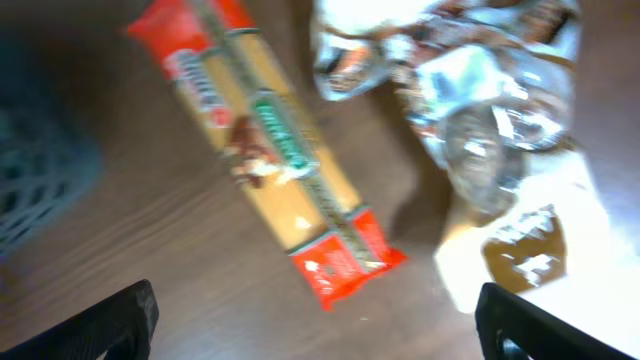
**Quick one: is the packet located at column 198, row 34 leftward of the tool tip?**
Yes

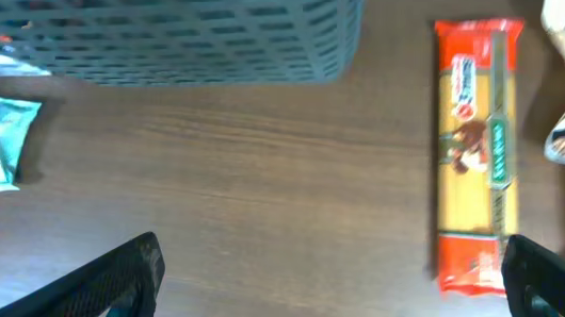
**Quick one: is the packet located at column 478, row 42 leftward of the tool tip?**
No

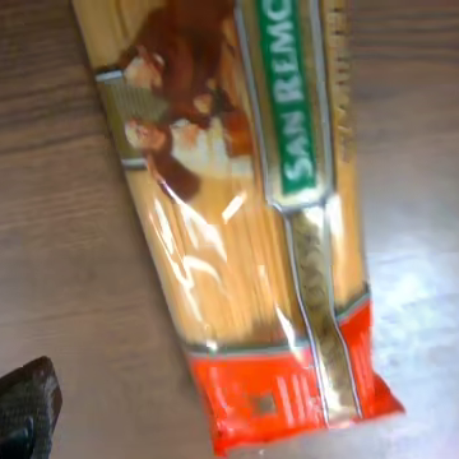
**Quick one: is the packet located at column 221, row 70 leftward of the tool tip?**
Yes

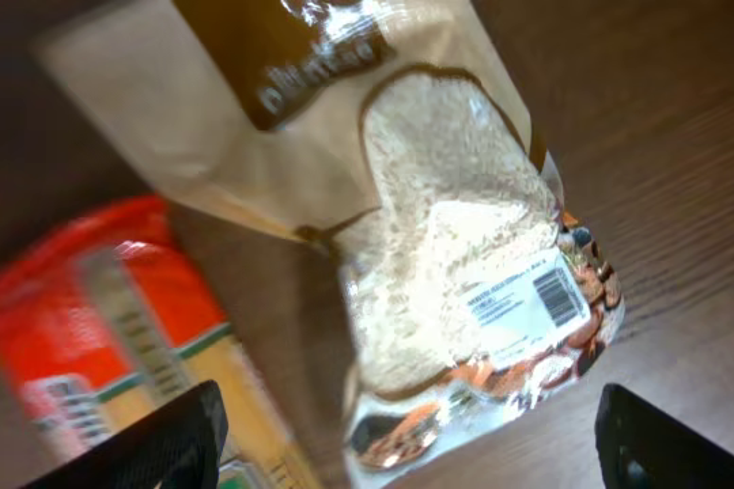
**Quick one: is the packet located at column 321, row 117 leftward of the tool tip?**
Yes

